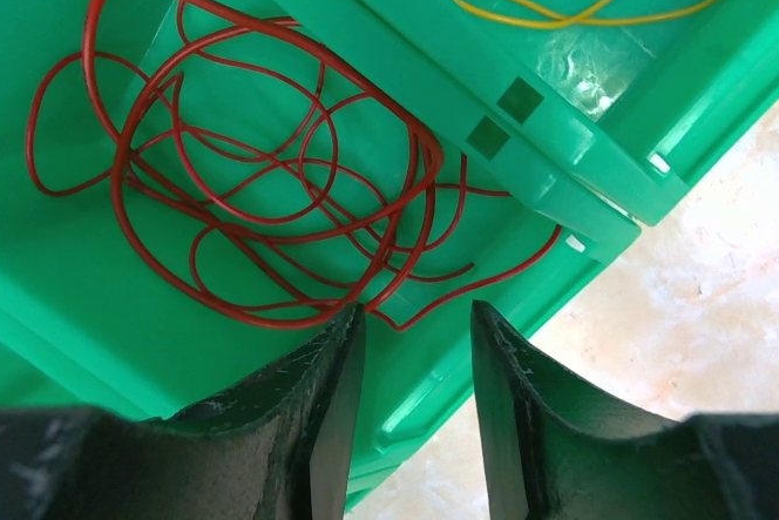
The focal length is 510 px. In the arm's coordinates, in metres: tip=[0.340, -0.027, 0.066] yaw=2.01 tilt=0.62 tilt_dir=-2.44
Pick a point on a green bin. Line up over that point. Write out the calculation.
Green bin: pixel (542, 156)
Spot straight below the gripper: (441, 263)
Offset right in the picture ≈ 0.032 m
Offset up in the picture ≈ 0.049 m
Picture right, in the arm's axes = (cos(yaw), sin(yaw)) = (cos(2.01), sin(2.01)) = (-0.425, 0.905)
Picture up, in the arm's axes = (-sin(yaw), cos(yaw)) = (-0.905, -0.425)
Move = offset right * picture right + offset up * picture up = 0.032 * (-0.425, 0.905) + 0.049 * (-0.905, -0.425) = (-0.058, 0.008) m
New position = tip + move = (0.340, -0.027) + (-0.058, 0.008) = (0.282, -0.019) m
Length of the move = sqrt((-0.058)^2 + 0.008^2) = 0.059 m
Lined up to begin with (within 0.02 m)? 0.059 >= 0.02, so no
